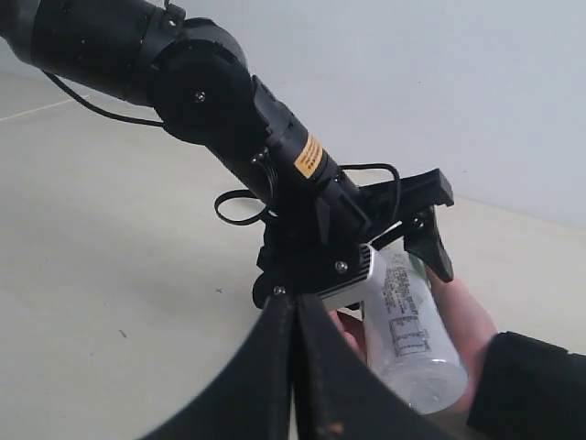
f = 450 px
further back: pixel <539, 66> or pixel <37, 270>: pixel <539, 66>
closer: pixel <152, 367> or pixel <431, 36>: pixel <152, 367>
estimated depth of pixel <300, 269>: 12.0 in
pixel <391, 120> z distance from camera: 28.5 in
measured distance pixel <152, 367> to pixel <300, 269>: 7.7 in
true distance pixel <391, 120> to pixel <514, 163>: 7.5 in
